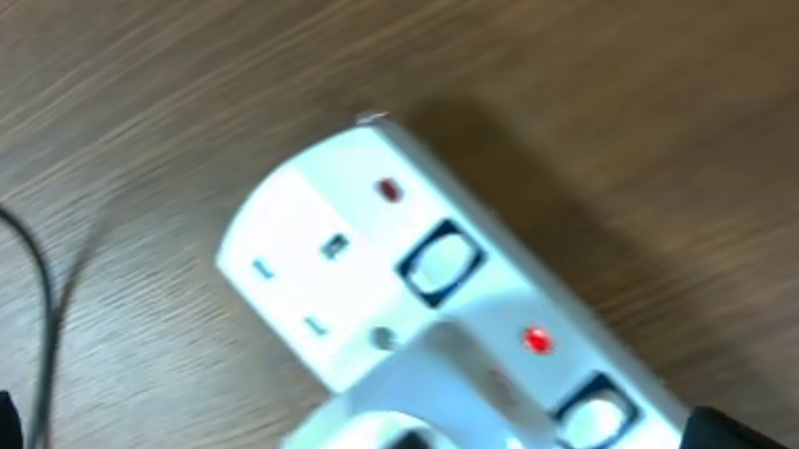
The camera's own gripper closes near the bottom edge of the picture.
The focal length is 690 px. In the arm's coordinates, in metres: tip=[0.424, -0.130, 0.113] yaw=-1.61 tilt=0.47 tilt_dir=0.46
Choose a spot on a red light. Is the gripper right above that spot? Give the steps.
Red light: at (536, 338)
Where the gripper would land: (433, 309)
Gap right in the picture ≈ 0.027 m
Gap up in the picture ≈ -0.006 m
Picture right, in the arm's axes = (cos(yaw), sin(yaw)) = (cos(-1.61), sin(-1.61)) = (-0.039, -0.999)
Picture up, in the arm's axes = (-sin(yaw), cos(yaw)) = (0.999, -0.039)
Move = gap right × picture right + gap up × picture up = 0.027 × (-0.039, -0.999) + (-0.006) × (0.999, -0.039) = (-0.007, -0.027) m
Target = tip + move = (0.424, -0.130) + (-0.007, -0.027) = (0.417, -0.157) m
Length of the move = √((-0.007)² + (-0.027)²) = 0.028 m
Lined up (within 0.02 m)? 0.028 ≥ 0.02, so no
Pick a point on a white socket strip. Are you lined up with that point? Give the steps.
White socket strip: at (367, 251)
Where the gripper would land: (433, 309)
Gap right in the picture ≈ -0.020 m
Gap up in the picture ≈ 0.015 m
Picture right, in the arm's axes = (cos(yaw), sin(yaw)) = (cos(-1.61), sin(-1.61)) = (-0.039, -0.999)
Picture up, in the arm's axes = (-sin(yaw), cos(yaw)) = (0.999, -0.039)
Move = gap right × picture right + gap up × picture up = -0.020 × (-0.039, -0.999) + 0.015 × (0.999, -0.039) = (0.016, 0.019) m
Target = tip + move = (0.424, -0.130) + (0.016, 0.019) = (0.440, -0.111) m
Length of the move = √(0.016² + 0.019²) = 0.025 m
Lined up (within 0.02 m)? 0.025 ≥ 0.02, so no
